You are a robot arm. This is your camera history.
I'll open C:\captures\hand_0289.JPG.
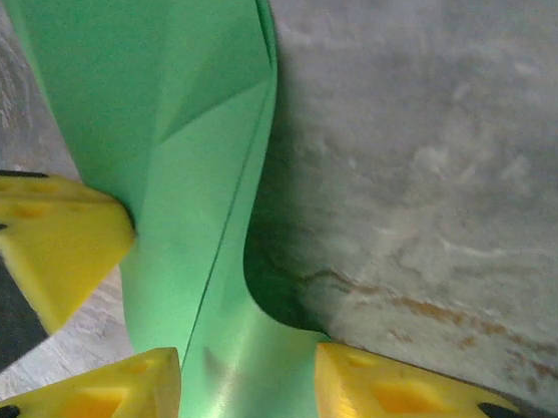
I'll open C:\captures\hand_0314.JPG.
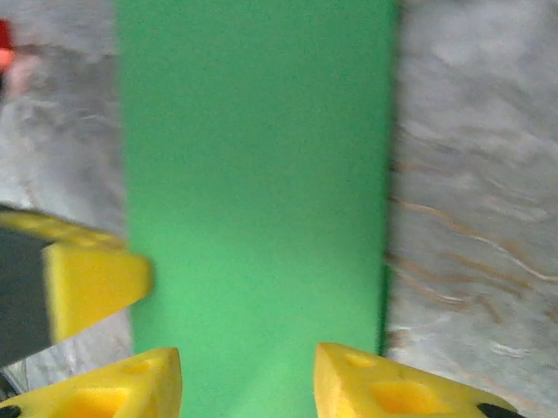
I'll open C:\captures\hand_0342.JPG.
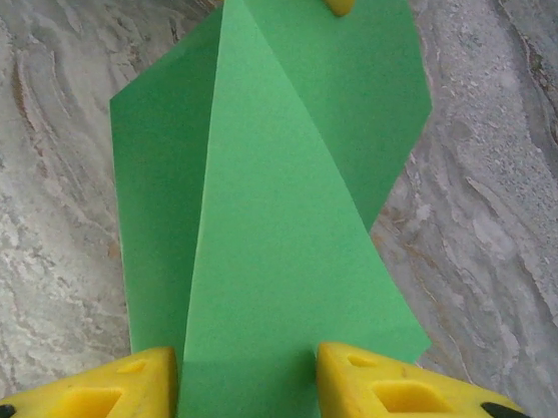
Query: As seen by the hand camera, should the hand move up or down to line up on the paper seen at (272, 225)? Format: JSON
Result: {"result": "up"}
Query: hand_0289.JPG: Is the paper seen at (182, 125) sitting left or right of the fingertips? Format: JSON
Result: {"result": "left"}
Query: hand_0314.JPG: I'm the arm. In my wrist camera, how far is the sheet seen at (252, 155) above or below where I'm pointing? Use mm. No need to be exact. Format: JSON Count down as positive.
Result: {"down_mm": -32}
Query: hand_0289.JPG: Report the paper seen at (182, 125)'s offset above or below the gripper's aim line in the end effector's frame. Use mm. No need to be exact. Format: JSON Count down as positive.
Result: {"down_mm": -50}
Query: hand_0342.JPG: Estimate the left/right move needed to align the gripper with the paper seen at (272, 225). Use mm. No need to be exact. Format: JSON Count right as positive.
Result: {"right_mm": 5}
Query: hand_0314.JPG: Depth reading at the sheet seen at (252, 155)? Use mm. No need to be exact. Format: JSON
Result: {"result_mm": 140}
